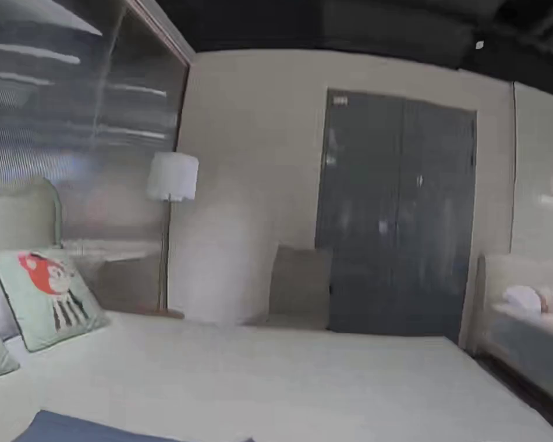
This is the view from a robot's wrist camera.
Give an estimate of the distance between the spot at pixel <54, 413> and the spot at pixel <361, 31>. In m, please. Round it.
3.2 m

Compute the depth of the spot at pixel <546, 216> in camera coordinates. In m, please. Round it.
2.6 m

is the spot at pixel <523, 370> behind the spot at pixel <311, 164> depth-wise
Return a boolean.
False

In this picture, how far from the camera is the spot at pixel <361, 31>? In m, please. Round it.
2.7 m

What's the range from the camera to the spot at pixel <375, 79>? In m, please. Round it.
3.0 m

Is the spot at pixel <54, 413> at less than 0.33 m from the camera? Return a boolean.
False

